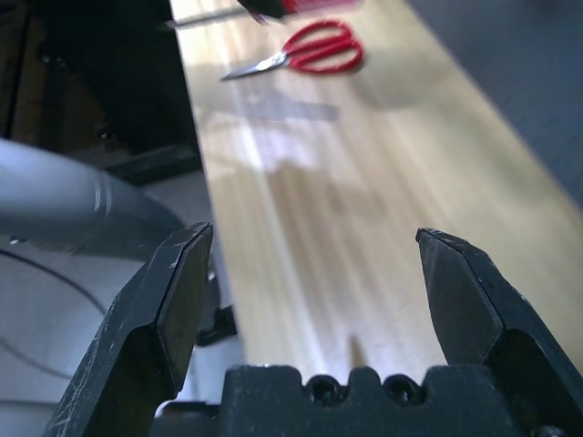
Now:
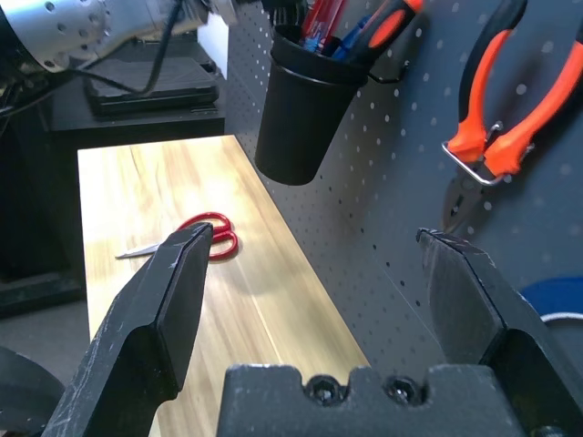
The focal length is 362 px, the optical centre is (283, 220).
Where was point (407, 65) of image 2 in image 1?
out of view
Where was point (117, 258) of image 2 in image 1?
[221, 80]
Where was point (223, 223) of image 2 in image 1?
[341, 31]
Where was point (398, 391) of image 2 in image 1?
on the gripper
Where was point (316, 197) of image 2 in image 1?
out of view
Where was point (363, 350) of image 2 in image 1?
[553, 169]
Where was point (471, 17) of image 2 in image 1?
out of view
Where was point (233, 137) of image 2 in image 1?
out of view
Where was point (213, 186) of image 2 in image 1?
out of view
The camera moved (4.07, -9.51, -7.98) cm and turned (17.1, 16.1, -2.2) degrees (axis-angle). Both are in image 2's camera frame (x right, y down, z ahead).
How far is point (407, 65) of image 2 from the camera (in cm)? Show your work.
In image 1: out of view, so can't triangulate
Depth ≈ 29.5 cm
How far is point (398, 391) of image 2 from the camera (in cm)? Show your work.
In image 1: it moves with the camera, so can't triangulate
Depth ≈ 6.0 cm
